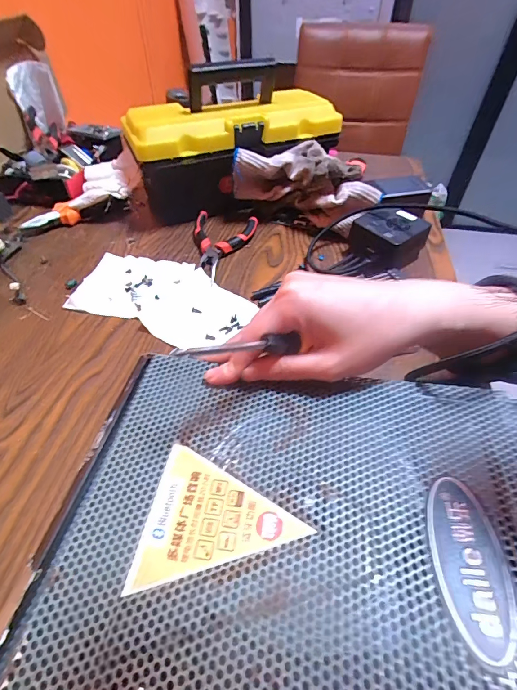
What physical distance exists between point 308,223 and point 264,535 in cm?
44.7

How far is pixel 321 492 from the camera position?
0.582 feet

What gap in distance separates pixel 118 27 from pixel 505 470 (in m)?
1.435

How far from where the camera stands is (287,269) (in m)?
0.465

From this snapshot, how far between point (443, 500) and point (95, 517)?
17.4cm

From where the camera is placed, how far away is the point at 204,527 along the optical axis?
171 mm

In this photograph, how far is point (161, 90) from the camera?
1.275 metres

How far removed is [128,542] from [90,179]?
0.561m

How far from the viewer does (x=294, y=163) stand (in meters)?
0.482

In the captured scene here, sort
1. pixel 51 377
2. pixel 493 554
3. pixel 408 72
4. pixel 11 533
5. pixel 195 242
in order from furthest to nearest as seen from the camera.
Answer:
pixel 408 72, pixel 195 242, pixel 51 377, pixel 11 533, pixel 493 554

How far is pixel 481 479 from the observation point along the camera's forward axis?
17.5cm

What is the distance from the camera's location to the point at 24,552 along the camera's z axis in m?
0.251

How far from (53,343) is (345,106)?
4.044ft

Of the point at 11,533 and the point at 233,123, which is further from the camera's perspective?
the point at 233,123

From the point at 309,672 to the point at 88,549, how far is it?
114 mm

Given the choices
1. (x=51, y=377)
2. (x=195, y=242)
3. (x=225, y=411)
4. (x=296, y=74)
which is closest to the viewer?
(x=225, y=411)

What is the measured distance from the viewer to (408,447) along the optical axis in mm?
193

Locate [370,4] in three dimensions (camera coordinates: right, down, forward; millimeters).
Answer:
(341, -1033, 1094)

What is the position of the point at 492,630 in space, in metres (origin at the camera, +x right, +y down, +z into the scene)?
(0.085, 0.103, 0.130)

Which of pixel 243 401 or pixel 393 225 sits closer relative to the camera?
pixel 243 401

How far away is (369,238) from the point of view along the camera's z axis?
17.75 inches

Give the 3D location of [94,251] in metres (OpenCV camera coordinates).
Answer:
(-0.221, -0.126, 0.485)

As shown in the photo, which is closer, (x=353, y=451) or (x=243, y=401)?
(x=353, y=451)
